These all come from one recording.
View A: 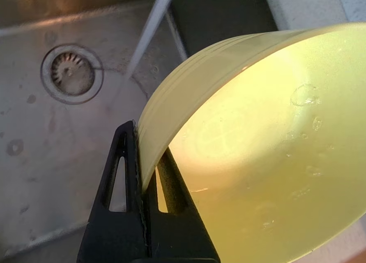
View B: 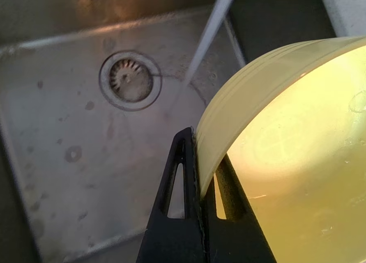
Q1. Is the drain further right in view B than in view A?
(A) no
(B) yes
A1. B

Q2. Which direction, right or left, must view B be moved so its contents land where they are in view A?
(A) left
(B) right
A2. A

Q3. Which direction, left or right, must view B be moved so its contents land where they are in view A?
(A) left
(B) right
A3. A

